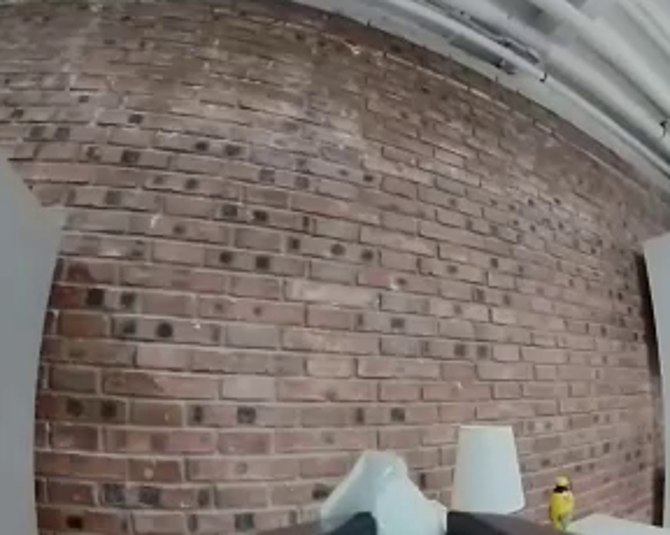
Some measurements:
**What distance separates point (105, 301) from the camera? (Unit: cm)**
Maybe 75.0 cm.

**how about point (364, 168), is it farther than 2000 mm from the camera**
no

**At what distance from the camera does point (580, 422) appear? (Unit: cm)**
Point (580, 422) sits about 97.7 cm away.

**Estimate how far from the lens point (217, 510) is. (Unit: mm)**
About 647 mm from the camera.

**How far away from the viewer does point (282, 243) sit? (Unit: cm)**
90.2 cm or so.

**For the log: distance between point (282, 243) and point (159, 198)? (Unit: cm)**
Just about 31.6 cm.

